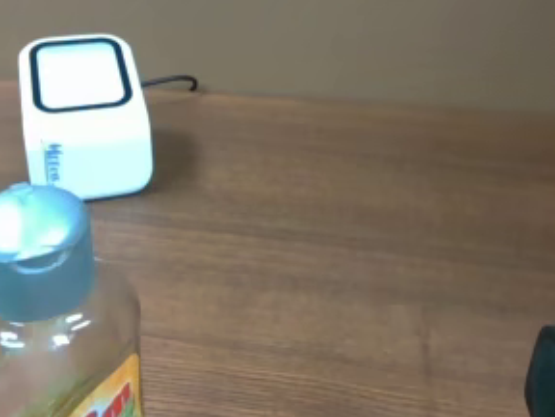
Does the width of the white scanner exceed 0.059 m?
yes
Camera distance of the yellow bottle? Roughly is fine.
about 0.16 m
